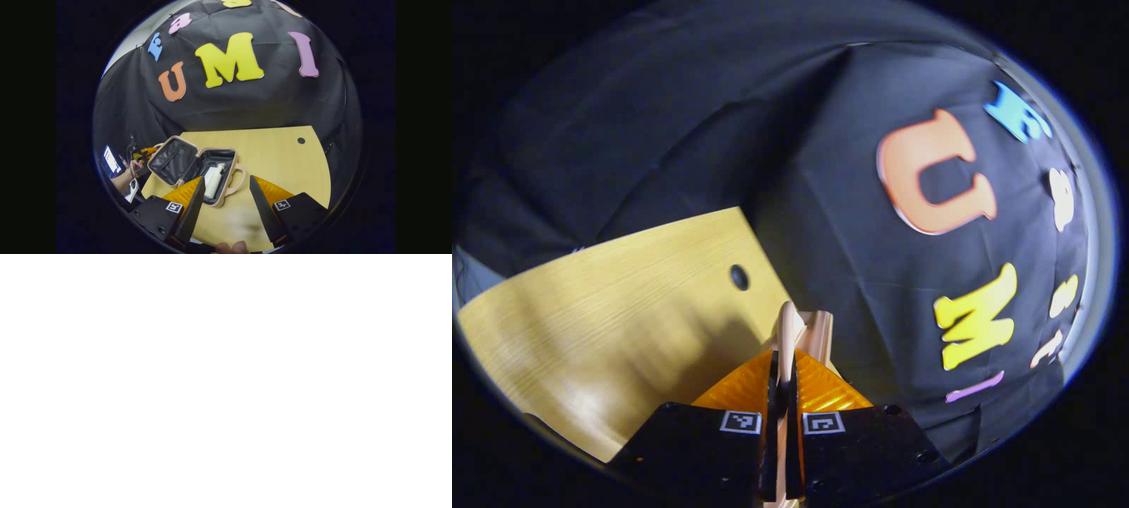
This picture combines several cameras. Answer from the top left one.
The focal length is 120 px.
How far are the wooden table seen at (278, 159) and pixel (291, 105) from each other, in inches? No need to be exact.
~15 in
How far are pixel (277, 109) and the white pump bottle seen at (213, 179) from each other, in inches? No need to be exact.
~24 in
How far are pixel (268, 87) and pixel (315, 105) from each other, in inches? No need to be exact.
~14 in
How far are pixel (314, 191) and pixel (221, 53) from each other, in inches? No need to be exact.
~37 in
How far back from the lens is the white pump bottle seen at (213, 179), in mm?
~503 mm
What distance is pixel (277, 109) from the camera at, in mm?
~672 mm
